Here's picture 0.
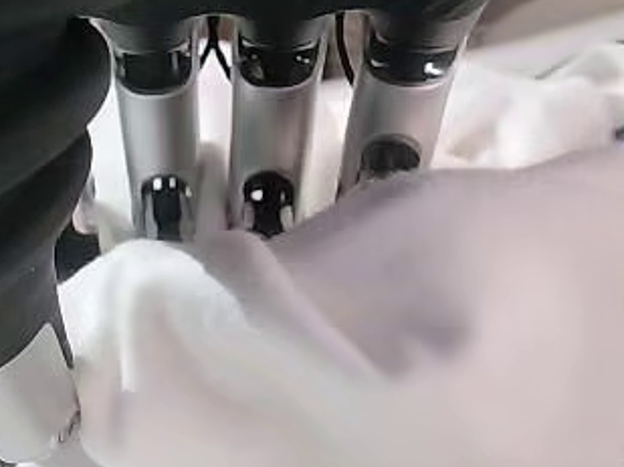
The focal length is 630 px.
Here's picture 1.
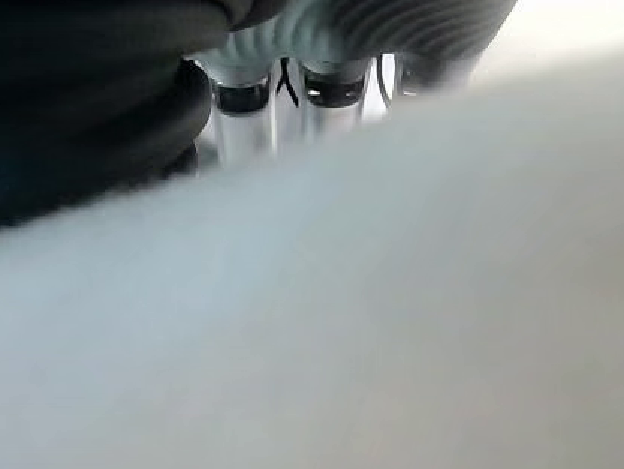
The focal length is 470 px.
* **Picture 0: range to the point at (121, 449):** 85 mm
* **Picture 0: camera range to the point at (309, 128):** 143 mm
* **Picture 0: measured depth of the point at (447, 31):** 113 mm
